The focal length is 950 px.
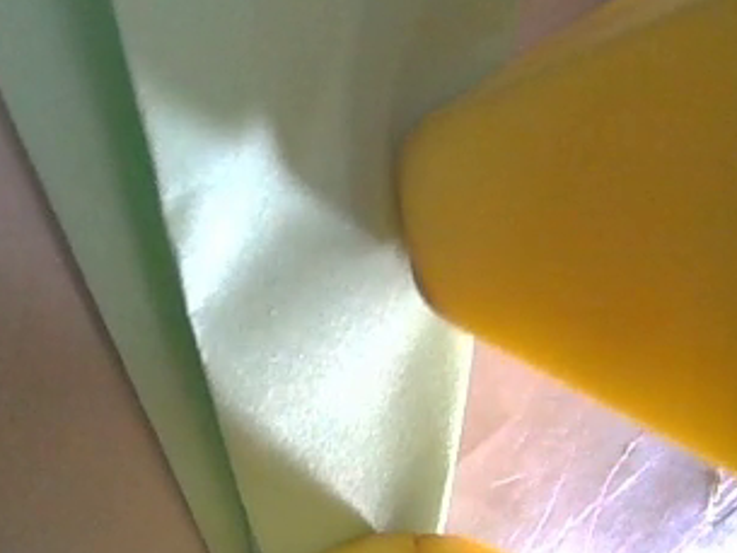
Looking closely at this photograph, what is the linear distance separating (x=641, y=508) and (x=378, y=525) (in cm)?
5.0

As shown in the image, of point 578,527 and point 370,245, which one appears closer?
point 370,245

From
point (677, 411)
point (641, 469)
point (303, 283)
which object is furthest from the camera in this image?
point (641, 469)

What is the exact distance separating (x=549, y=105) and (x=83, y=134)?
0.104 feet

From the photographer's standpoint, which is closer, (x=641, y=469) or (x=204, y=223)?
(x=204, y=223)

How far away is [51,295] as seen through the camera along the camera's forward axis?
6.7 cm

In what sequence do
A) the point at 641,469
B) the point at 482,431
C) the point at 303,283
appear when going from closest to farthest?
1. the point at 303,283
2. the point at 482,431
3. the point at 641,469

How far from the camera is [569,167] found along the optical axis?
0.061 metres

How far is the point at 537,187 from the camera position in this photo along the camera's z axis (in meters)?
0.063

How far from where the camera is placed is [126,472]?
0.074 m

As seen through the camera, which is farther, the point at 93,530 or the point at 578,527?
the point at 578,527

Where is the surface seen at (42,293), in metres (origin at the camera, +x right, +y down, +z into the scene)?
(-0.022, 0.001, 0.066)

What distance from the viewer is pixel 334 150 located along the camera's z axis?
0.079m

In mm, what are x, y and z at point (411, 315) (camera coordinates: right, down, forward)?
(4, 4, 89)

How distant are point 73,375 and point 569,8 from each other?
6.0cm

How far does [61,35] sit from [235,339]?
2.7 cm

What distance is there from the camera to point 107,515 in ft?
0.242

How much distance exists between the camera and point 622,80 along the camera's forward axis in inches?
2.22

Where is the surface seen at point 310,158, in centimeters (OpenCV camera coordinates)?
(-0.5, -1.0, 7.8)

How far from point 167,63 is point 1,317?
2.1cm

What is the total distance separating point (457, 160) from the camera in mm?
69

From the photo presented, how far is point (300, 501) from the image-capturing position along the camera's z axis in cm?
8.5

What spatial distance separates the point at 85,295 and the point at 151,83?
0.016 m
